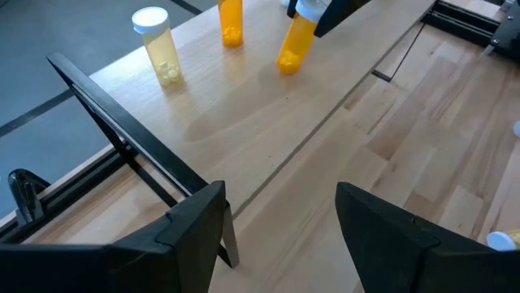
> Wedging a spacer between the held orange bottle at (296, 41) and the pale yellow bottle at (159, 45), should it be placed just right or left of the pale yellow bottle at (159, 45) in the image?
Right
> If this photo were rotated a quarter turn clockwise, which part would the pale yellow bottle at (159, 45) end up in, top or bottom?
Top
